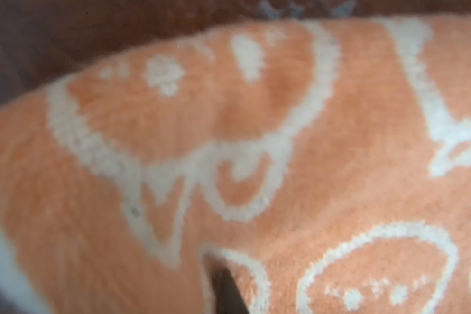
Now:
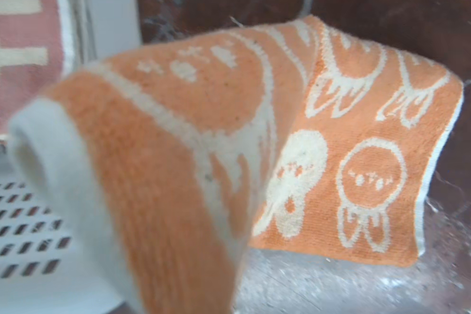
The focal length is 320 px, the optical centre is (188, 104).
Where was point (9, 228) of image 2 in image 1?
out of view
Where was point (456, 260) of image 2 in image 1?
out of view
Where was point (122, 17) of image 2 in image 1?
out of view
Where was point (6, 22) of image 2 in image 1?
out of view
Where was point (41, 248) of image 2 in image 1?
out of view
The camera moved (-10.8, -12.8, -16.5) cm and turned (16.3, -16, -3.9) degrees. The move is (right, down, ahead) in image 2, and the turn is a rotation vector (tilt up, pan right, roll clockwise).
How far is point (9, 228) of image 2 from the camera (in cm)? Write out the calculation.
Match in image 1: out of view, so can't triangulate
Estimated depth ≈ 17.5 cm
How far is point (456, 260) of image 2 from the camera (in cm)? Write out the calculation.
Match in image 1: out of view, so can't triangulate
Estimated depth ≈ 22.4 cm
